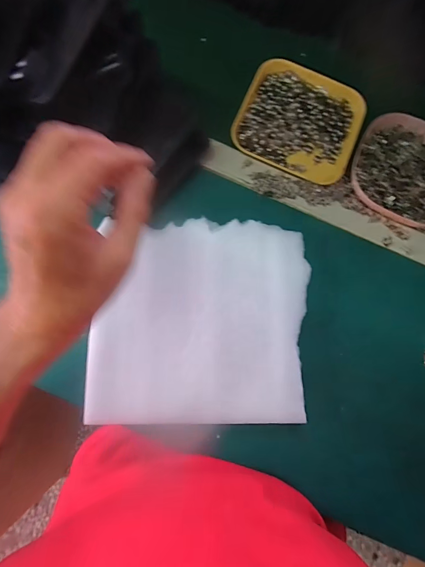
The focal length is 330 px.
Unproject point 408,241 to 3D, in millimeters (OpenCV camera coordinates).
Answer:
(239, -51, 402)

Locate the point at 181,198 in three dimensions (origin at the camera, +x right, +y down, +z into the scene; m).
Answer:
(-0.036, -0.097, 0.373)

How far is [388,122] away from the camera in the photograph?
1.367ft

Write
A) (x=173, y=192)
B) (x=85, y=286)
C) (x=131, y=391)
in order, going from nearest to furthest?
1. (x=85, y=286)
2. (x=131, y=391)
3. (x=173, y=192)

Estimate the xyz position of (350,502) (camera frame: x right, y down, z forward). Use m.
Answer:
(0.140, 0.222, 0.332)

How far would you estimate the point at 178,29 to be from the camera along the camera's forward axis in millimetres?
467

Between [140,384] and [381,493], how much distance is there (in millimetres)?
276

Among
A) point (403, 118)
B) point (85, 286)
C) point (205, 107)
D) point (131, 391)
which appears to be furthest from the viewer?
point (205, 107)

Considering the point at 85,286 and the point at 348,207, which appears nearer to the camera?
the point at 85,286

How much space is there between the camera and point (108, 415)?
32.2cm

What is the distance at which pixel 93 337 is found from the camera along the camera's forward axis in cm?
33.4

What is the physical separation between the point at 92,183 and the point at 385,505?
1.330ft

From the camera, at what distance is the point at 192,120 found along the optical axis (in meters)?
0.350

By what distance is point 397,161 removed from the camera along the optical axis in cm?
39.3

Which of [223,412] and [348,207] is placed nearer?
[223,412]

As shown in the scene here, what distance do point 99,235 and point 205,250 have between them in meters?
0.203

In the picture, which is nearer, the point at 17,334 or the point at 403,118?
the point at 17,334

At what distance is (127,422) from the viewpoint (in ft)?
1.063

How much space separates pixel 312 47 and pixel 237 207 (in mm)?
271

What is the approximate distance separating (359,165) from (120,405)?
0.387 m

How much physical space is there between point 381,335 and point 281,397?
14.2cm

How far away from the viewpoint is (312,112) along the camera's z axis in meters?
0.428

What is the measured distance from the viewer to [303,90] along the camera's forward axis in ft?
1.408
